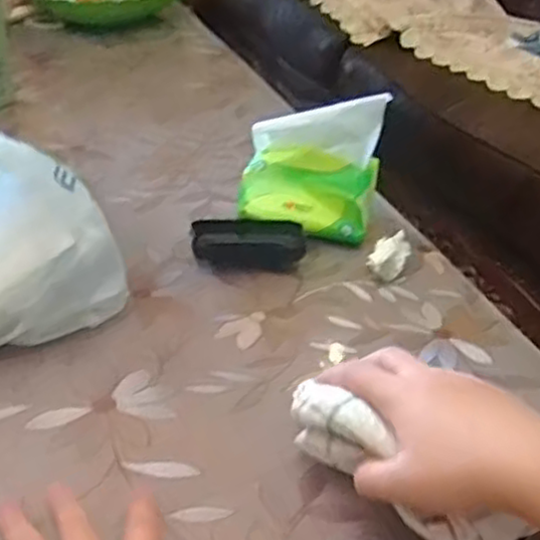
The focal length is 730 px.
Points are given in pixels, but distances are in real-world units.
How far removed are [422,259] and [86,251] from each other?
1.099 ft

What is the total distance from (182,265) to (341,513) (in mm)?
308

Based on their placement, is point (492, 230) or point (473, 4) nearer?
point (492, 230)

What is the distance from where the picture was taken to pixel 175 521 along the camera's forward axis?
1.526 ft

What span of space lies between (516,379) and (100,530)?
1.166ft

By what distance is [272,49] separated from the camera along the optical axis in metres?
2.010

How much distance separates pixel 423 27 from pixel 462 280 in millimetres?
1009

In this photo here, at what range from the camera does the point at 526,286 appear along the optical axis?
4.123 ft

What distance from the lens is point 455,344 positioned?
0.628 meters

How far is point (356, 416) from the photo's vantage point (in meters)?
0.460

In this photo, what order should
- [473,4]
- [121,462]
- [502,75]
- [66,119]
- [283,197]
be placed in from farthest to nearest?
[473,4] > [502,75] > [66,119] > [283,197] > [121,462]

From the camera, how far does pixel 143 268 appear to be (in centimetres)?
69.0

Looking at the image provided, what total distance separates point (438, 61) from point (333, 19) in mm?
370

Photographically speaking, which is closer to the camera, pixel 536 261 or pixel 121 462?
pixel 121 462

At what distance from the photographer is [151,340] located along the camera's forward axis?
607mm

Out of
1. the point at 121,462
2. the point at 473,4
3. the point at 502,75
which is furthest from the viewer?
the point at 473,4

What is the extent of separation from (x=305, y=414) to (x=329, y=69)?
1399 millimetres

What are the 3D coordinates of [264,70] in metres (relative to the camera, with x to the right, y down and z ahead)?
(-0.014, -0.569, 2.123)

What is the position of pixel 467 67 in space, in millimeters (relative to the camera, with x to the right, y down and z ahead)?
(383, -392, 1435)

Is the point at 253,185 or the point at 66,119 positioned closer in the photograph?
the point at 253,185

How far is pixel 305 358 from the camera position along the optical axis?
59.8cm

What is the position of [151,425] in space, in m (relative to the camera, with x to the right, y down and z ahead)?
(-0.086, 0.114, 0.531)

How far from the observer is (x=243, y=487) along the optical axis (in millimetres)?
492
